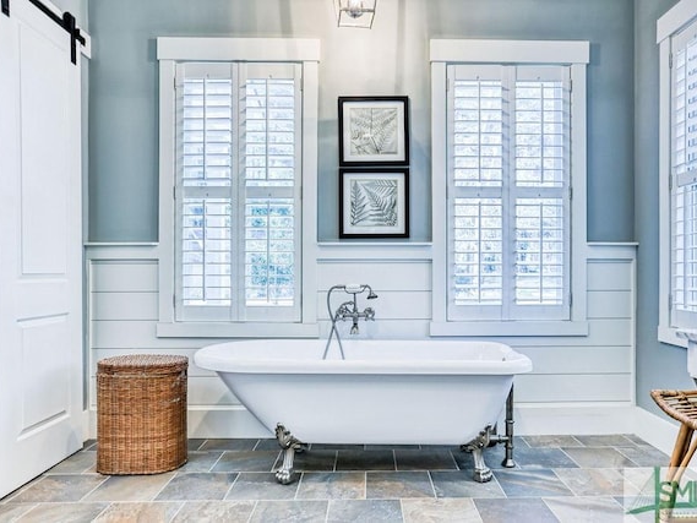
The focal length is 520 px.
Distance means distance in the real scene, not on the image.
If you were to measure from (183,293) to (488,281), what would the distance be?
6.31ft

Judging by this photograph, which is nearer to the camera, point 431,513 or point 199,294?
point 431,513

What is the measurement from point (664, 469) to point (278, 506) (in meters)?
2.01

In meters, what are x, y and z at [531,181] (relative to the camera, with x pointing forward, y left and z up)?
(3.27, -1.16, 0.51)

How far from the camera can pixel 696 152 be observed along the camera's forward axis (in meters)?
2.68

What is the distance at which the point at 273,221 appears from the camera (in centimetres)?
329

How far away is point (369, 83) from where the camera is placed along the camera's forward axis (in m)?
3.32

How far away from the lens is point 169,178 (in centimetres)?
331

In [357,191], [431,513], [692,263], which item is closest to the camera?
[431,513]

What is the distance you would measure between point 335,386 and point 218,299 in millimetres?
1149

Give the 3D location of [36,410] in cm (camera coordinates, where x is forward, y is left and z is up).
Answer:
(274, 161, -77)

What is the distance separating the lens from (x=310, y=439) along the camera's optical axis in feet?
8.62

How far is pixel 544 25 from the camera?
331cm

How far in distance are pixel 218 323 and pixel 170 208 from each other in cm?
78

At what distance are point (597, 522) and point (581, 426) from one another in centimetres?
120

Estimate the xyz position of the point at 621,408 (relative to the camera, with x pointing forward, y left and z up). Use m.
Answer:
(3.27, -1.75, -0.94)

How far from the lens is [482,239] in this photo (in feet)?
10.6

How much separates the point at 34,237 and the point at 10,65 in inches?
33.0

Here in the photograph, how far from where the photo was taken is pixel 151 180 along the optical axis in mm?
3365

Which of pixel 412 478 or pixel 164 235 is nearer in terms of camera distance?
pixel 412 478

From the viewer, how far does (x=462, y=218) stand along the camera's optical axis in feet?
10.7

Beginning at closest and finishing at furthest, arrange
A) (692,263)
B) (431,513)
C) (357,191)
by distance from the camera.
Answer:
(431,513)
(692,263)
(357,191)

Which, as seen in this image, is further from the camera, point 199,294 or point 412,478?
point 199,294
